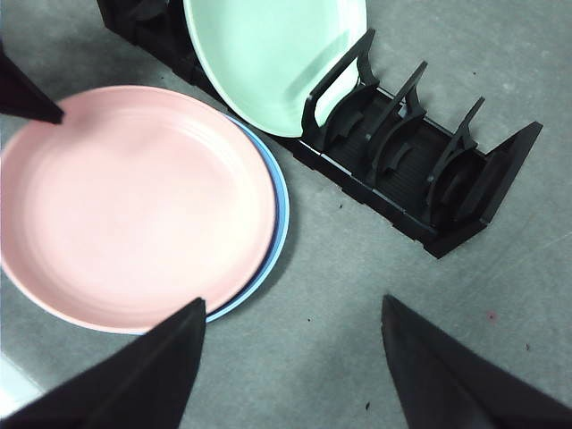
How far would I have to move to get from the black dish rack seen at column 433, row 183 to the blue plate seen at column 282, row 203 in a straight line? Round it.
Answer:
About 14 centimetres
